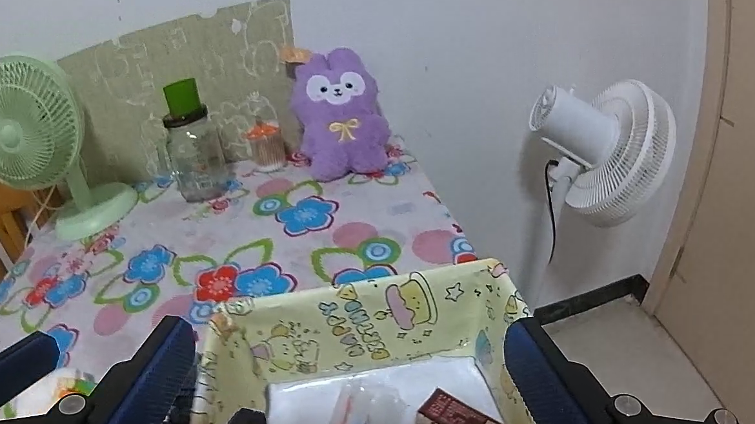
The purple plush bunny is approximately 0.119 m in width.
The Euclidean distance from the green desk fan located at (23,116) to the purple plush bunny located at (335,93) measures 0.470 m.
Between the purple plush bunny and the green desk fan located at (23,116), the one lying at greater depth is the purple plush bunny.
